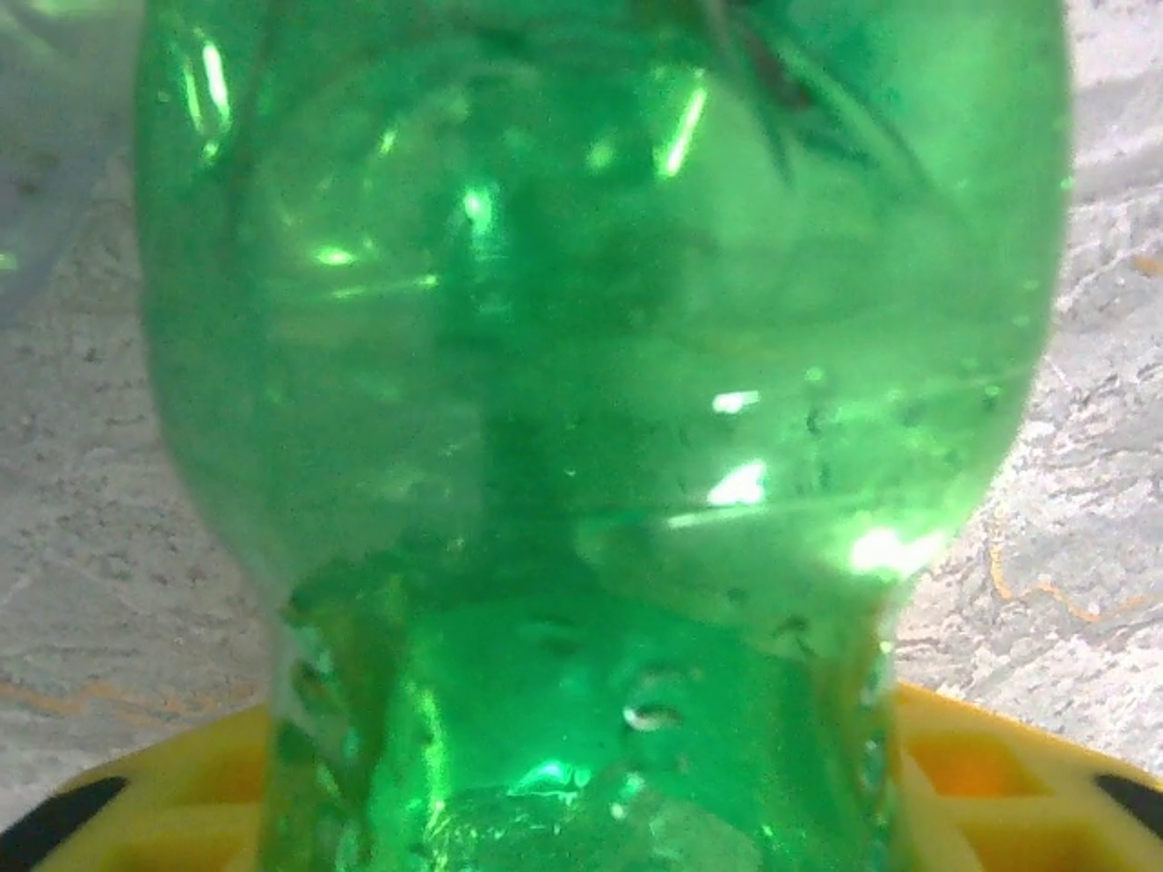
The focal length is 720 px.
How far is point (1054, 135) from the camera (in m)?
0.091
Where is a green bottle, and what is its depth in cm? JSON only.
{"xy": [595, 335], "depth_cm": 8.1}
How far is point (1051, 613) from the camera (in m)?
0.113
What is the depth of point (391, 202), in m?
0.078
